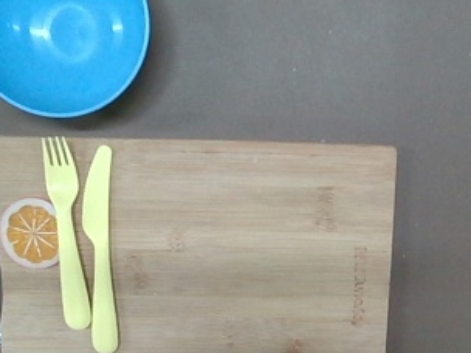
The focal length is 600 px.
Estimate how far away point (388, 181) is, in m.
0.49
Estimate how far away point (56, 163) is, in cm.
47.4
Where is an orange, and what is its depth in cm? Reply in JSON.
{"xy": [30, 237], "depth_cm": 48.5}
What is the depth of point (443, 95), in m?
0.49
